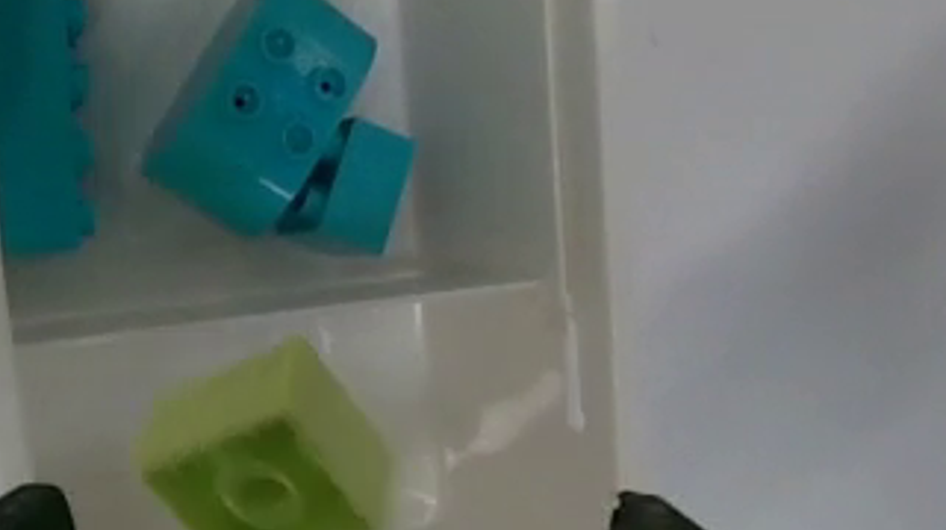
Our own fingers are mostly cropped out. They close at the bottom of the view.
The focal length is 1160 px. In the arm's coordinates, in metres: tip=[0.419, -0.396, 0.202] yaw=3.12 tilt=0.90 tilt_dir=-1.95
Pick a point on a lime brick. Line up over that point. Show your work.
Lime brick: at (263, 460)
Where the gripper would land: (82, 414)
Error right in the picture ≈ 0.008 m
Error up in the picture ≈ 0.001 m
Picture right, in the arm's axes = (cos(yaw), sin(yaw)) = (cos(3.12), sin(3.12)) = (-1.000, 0.022)
Picture up, in the arm's axes = (-sin(yaw), cos(yaw)) = (-0.022, -1.000)
Move = error right * picture right + error up * picture up = 0.008 * (-1.000, 0.022) + 0.001 * (-0.022, -1.000) = (-0.008, -0.001) m
New position = tip + move = (0.419, -0.396) + (-0.008, -0.001) = (0.411, -0.397) m
Length of the move = sqrt((-0.008)^2 + (-0.001)^2) = 0.008 m
Already lined up (within 0.02 m)? 0.008 < 0.02, so yes
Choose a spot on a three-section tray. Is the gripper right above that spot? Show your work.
Three-section tray: at (579, 113)
Where the gripper would land: (82, 414)
Error right in the picture ≈ 0.097 m
Error up in the picture ≈ 0.072 m
Picture right, in the arm's axes = (cos(yaw), sin(yaw)) = (cos(3.12), sin(3.12)) = (-1.000, 0.022)
Picture up, in the arm's axes = (-sin(yaw), cos(yaw)) = (-0.022, -1.000)
Move = error right * picture right + error up * picture up = 0.097 * (-1.000, 0.022) + 0.072 * (-0.022, -1.000) = (-0.099, -0.070) m
New position = tip + move = (0.419, -0.396) + (-0.099, -0.070) = (0.320, -0.466) m
Length of the move = sqrt((-0.099)^2 + (-0.070)^2) = 0.121 m
Lined up (within 0.02 m)? 0.121 >= 0.02, so no
